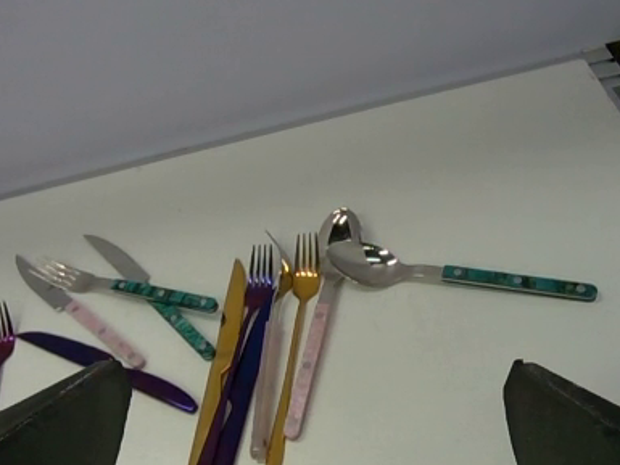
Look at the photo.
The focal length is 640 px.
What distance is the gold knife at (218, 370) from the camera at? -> Approx. 49.4 centimetres.
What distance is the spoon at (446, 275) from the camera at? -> Approx. 50.3 centimetres.
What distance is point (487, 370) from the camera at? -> Approx. 44.4 centimetres.
